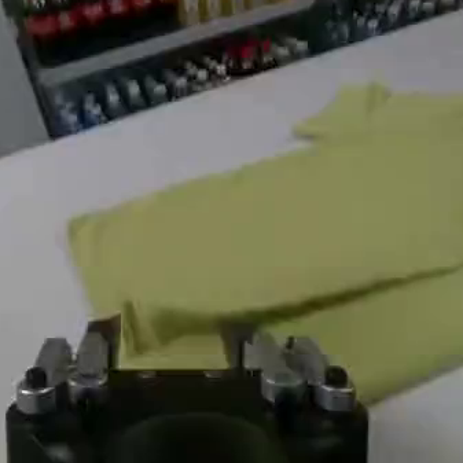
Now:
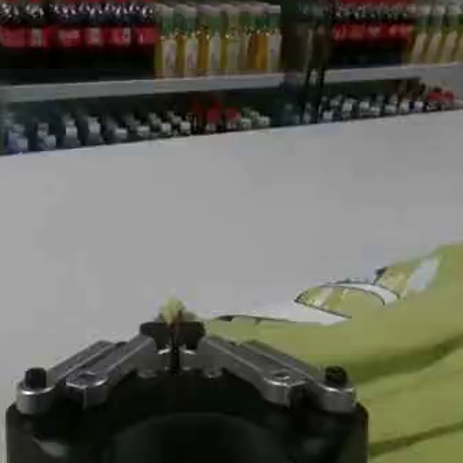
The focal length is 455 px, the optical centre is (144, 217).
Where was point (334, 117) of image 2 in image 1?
[380, 25]
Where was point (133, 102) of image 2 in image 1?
[169, 53]
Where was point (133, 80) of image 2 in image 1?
[164, 35]
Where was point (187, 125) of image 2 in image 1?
[223, 68]
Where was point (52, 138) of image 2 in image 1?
[98, 108]
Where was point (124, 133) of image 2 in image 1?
[162, 90]
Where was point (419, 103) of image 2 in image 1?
out of view
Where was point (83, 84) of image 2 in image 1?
[115, 53]
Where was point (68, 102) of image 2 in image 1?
[108, 70]
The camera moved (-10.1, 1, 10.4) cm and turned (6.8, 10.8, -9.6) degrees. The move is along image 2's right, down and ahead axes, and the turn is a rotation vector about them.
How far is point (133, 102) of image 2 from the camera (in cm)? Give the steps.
Match in image 1: (169, 53)
Lens distortion: small
Corrected for the turn = (169, 53) rotated by (-6.8, -10.8, 9.6) degrees = (106, 111)
Shift in x = 106 - 133 = -27 px
Pixels from centre = 106 - 144 = -38 px
Depth = (focal length × move right - pixels from centre × move ahead) / shift = (455 × (-10.1) - (-38) × 10.4) / (-27) = (-4595.5 - (-395.2)) / (-27) = -4200.3 / (-27) = 155.6 cm
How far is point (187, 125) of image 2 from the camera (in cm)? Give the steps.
Match in image 1: (223, 68)
Lens distortion: small
Corrected for the turn = (223, 68) rotated by (-6.8, -10.8, 9.6) degrees = (154, 135)
Shift in x = 154 - 187 = -33 px
Pixels from centre = 154 - 144 = 10 px
Depth = (focal length × move right - pixels from centre × move ahead) / shift = (455 × (-10.1) - 10 × 10.4) / (-33) = (-4595.5 - 104) / (-33) = -4699.5 / (-33) = 142.4 cm
